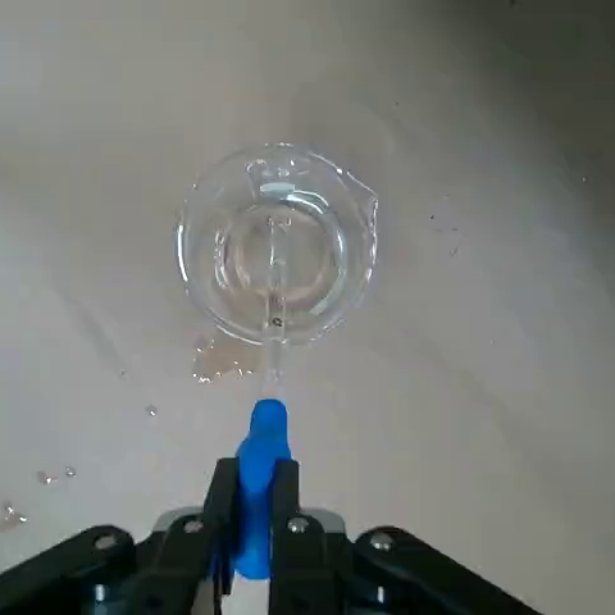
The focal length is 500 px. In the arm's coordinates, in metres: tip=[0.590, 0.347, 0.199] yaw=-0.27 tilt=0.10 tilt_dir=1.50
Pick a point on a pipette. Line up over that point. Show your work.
Pipette: pixel (262, 441)
Going straight down, the gripper lands at: (282, 384)
Gap right in the picture ≈ 0.000 m
Gap up in the picture ≈ 0.014 m (measured parallel to the ground, though from here the point appears below the landing spot)
Picture right, in the arm's axes = (cos(yaw), sin(yaw)) = (cos(-0.27), sin(-0.27)) = (0.964, -0.267)
Picture up, in the arm's axes = (-sin(yaw), cos(yaw)) = (0.267, 0.964)
Move = gap right × picture right + gap up × picture up = 0.000 × (0.964, -0.267) + 0.014 × (0.267, 0.964) = (0.004, 0.013) m
Goal = tip + move = (0.590, 0.347) + (0.004, 0.013) = (0.594, 0.360) m
Length of the move = √(0.004² + 0.013²) = 0.014 m
Already lined up (within 0.02 m)? 0.014 < 0.02, so yes
